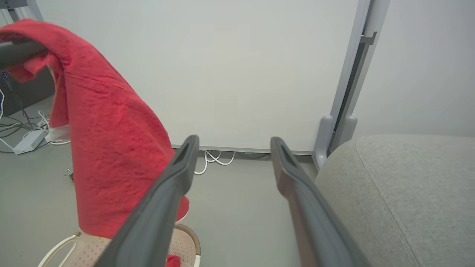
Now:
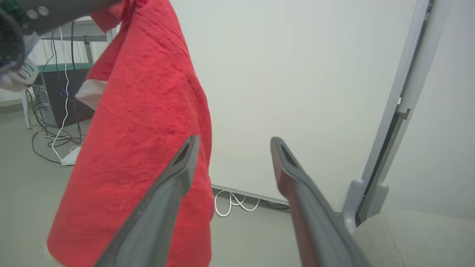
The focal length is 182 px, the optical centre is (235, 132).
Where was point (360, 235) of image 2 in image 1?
[330, 163]
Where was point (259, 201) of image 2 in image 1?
[234, 153]
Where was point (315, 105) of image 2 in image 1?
[278, 39]
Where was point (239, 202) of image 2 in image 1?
[215, 158]
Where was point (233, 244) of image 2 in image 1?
[213, 198]
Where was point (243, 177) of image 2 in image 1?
[214, 132]
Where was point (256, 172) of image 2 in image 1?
[226, 125]
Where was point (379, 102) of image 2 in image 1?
[344, 27]
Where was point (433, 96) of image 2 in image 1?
[400, 15]
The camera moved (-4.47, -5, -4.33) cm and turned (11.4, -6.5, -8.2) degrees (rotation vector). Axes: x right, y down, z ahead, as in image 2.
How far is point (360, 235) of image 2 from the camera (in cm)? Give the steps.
In image 1: (330, 163)
Lens distortion: too large to triangulate
Depth ≈ 37.4 cm
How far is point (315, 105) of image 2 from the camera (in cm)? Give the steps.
In image 1: (278, 39)
Lens distortion: small
Corrected for the turn = (278, 39) rotated by (-11.4, 6.5, 8.2) degrees = (306, 86)
Parallax in y = 86 - 105 = -19 px
Pixels from centre = 86 - 132 = -46 px
Depth = (focal length · move down - pixels from centre · move ahead) / parallax = (182 · (-5) - (-46) · (-4.33)) / (-19) = (-910 - 199.18) / (-19) = -1109.18 / (-19) = 58.4 cm
